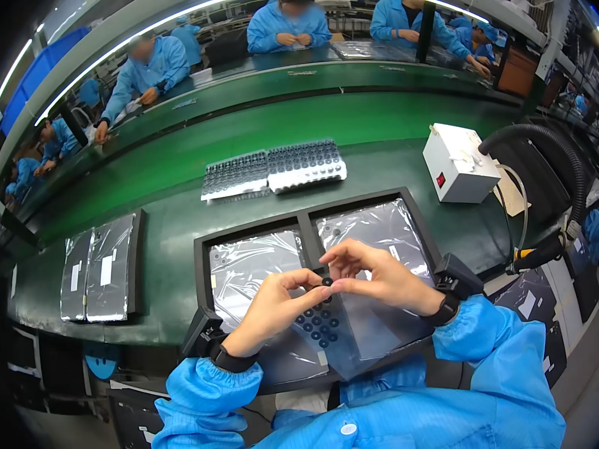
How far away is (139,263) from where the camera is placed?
0.434 m

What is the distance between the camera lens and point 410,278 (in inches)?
9.25

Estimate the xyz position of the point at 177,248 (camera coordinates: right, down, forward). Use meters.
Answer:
(-0.268, 0.052, 0.454)

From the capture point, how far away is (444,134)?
0.401 metres

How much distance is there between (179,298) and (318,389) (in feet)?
1.213

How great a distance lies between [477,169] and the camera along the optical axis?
34.8cm

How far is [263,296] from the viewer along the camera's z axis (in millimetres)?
255

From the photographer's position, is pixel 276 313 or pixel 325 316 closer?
pixel 276 313

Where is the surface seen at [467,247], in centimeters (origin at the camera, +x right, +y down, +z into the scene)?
(35.0, 4.7, 38.7)

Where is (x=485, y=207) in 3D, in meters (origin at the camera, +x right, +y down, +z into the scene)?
(0.449, -0.045, 0.425)

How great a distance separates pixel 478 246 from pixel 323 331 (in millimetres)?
379

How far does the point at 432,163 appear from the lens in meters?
0.455

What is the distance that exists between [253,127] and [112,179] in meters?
0.564

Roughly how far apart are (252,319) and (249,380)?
3.54 inches

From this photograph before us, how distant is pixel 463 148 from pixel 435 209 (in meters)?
0.152

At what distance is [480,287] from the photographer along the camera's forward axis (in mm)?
220

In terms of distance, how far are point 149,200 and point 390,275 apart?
23.21 inches

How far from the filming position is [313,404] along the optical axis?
0.380 m

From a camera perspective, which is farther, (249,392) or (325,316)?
(325,316)

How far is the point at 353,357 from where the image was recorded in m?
0.301
